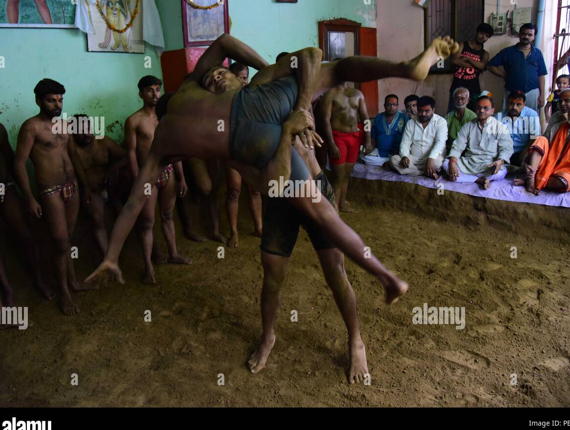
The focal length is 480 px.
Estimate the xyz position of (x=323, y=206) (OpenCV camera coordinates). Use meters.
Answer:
(0.18, -0.04, 2.28)

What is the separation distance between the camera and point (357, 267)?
13.9 ft

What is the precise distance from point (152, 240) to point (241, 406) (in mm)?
2344

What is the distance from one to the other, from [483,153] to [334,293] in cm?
354

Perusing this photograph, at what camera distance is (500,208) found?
16.5 ft

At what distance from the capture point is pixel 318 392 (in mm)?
2678

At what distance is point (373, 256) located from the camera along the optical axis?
7.55 feet

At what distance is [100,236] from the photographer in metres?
4.37

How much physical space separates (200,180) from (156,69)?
164 cm

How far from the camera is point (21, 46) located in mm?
4653

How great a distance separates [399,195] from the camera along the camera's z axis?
19.2ft

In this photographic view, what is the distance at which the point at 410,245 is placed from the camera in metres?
4.82

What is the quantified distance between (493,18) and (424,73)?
19.3ft

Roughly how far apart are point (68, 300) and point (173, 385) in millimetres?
1488

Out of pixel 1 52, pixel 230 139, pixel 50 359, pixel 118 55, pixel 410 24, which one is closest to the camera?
pixel 230 139

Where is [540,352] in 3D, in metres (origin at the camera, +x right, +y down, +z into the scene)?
(1.56, 0.84, 2.92)

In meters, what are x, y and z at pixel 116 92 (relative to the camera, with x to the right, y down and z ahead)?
(-1.87, -1.36, 5.38)

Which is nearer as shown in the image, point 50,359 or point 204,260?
point 50,359

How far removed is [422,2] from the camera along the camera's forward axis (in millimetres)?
7769

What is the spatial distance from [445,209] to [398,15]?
168 inches

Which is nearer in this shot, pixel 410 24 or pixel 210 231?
pixel 210 231

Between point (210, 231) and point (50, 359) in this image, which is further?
point (210, 231)

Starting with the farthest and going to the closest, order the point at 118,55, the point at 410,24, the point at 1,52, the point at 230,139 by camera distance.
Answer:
1. the point at 410,24
2. the point at 118,55
3. the point at 1,52
4. the point at 230,139
